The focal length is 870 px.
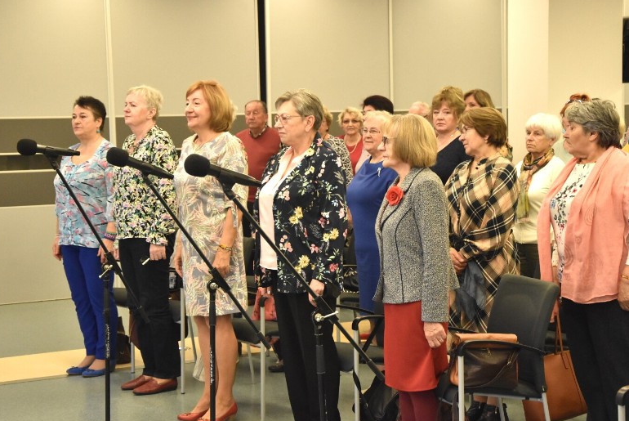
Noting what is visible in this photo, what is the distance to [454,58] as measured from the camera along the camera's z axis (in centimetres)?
962

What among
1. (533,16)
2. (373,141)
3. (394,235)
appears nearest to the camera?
(394,235)

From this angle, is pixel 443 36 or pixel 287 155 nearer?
pixel 287 155

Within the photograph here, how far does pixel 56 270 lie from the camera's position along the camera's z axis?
26.9 ft

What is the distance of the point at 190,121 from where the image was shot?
14.4ft

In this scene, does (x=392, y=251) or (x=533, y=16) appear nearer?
(x=392, y=251)

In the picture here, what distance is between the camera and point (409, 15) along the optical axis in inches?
369

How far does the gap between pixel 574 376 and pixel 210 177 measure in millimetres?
1929

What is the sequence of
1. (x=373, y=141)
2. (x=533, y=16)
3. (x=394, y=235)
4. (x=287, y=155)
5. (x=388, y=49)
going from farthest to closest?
(x=388, y=49), (x=533, y=16), (x=373, y=141), (x=287, y=155), (x=394, y=235)

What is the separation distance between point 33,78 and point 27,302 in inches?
81.3

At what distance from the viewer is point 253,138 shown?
7.69 m

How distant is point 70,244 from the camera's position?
5471 millimetres

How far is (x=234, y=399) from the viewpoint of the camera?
194 inches

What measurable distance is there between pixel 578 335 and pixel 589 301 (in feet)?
0.70

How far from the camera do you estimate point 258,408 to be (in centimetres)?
477

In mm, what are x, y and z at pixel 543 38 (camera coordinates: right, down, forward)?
(1869, -1406, 7068)

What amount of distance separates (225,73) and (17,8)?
2014 millimetres

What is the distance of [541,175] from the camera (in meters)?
4.94

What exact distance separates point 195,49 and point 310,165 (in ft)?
16.6

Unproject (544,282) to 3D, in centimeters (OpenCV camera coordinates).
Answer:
(93, 29, 351)

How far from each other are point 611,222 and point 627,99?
694 centimetres

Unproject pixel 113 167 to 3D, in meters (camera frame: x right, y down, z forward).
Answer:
(-1.17, -0.25, 5.09)

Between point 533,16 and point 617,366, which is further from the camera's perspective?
point 533,16
